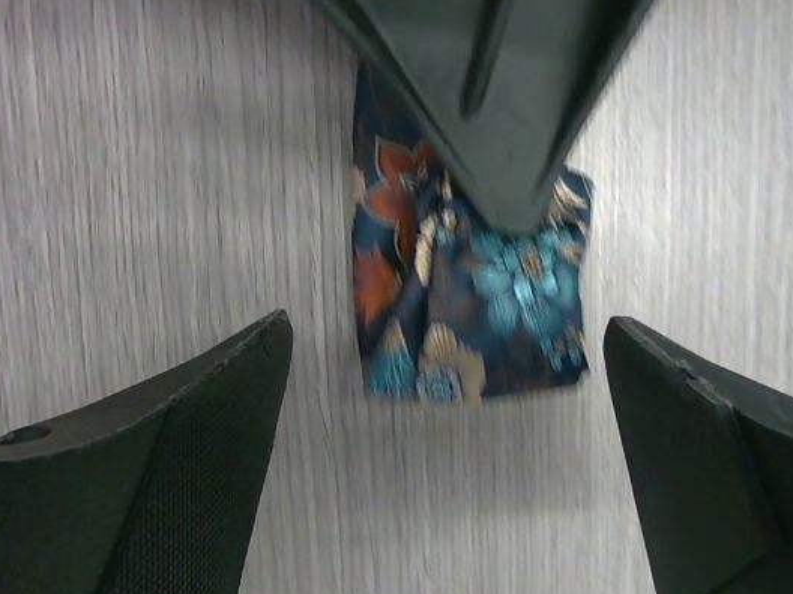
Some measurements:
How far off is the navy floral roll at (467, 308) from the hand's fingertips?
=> 1.2 centimeters.
